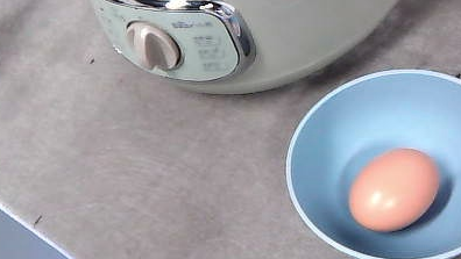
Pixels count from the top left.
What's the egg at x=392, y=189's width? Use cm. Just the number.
5.6
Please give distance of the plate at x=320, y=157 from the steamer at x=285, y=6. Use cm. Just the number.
9.5
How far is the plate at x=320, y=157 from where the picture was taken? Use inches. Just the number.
13.2
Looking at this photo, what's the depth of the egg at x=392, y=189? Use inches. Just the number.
12.0
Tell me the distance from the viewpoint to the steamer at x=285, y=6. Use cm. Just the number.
30.9
